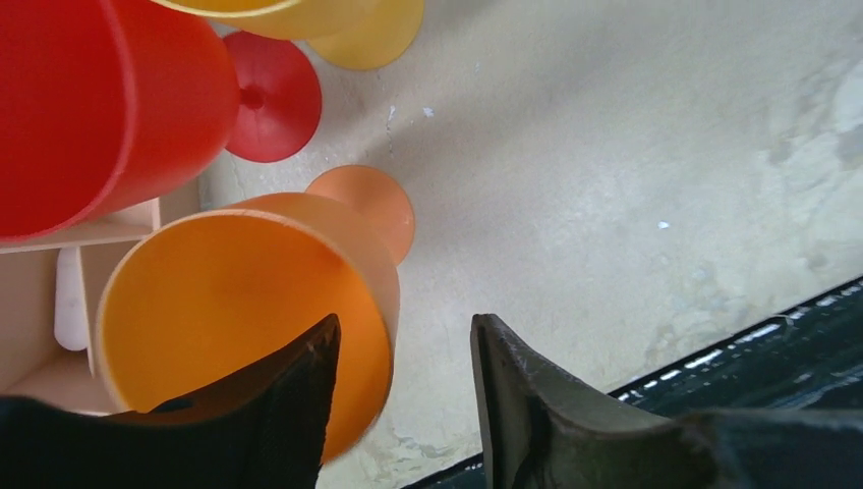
If the camera moved only as far as the orange cup near (217, 260) is away, would it still fall short of the red cup near (151, 131)?
No

Seen from the wrist camera, should the robot steer its gripper left or right to approach the red cup near (151, 131)?
Left

If the photo were a map with north at the top, would the orange cup near (217, 260) be north of the red cup near (151, 131)?
No

